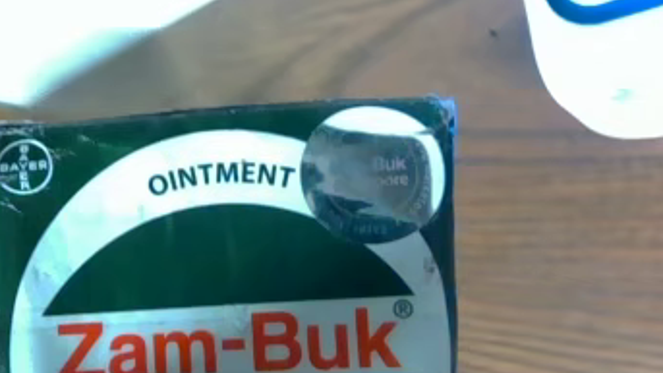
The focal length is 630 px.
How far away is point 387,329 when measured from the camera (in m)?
0.074

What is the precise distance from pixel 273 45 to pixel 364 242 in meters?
0.364

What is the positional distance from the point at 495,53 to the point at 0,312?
272 mm

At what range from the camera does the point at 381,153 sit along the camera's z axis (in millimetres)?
77

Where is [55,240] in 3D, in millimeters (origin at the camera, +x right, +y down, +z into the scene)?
(-33, 6, 70)

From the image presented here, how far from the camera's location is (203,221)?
72 mm

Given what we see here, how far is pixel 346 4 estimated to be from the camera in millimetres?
378

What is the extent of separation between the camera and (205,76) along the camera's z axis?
1.569 ft

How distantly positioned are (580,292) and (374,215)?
21.3cm

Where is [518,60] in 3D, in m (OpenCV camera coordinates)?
(0.079, -0.053, 0.298)

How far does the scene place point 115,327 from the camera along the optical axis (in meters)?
0.070

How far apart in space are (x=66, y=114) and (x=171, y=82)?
23.1 centimetres

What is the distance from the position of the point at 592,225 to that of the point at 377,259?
8.37 inches

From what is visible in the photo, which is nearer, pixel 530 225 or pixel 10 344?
pixel 10 344

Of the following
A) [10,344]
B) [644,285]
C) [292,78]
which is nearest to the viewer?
[10,344]

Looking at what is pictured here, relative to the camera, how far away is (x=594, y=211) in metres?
0.266

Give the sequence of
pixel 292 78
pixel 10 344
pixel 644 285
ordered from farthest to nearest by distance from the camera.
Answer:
pixel 292 78, pixel 644 285, pixel 10 344

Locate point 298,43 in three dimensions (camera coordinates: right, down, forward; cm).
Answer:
(-2.2, -8.9, 40.5)

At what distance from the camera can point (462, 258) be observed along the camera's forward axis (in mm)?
302

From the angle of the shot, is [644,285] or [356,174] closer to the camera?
[356,174]

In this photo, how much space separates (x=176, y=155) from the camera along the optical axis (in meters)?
0.072

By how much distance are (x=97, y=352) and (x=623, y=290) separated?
0.751 feet

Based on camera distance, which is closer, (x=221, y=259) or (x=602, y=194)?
(x=221, y=259)
